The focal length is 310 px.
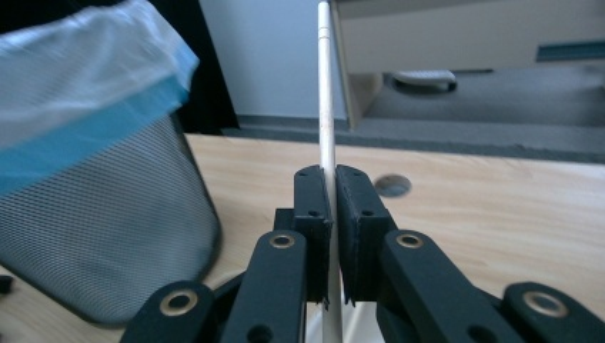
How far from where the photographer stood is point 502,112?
1544 millimetres

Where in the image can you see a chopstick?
[327, 92]

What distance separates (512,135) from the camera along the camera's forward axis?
1387 mm

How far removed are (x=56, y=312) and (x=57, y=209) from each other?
23.4 cm

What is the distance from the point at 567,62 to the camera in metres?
1.128

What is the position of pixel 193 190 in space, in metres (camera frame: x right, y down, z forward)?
(-0.120, 0.022, 0.343)

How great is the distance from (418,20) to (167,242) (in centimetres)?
132.3

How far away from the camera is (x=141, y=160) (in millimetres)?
274

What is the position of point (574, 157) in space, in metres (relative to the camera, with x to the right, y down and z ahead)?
(1.064, -0.052, 1.201)

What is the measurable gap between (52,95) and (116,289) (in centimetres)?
19.7

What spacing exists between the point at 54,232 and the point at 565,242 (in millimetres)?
459

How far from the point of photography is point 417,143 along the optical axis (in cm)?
149.7

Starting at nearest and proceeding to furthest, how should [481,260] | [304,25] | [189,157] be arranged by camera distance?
1. [481,260]
2. [189,157]
3. [304,25]

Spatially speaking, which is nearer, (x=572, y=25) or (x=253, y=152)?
(x=253, y=152)

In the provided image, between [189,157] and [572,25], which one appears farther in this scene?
[572,25]

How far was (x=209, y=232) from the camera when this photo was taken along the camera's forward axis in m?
0.372

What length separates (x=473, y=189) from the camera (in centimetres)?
38.4

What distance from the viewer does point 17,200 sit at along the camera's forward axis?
0.222 meters
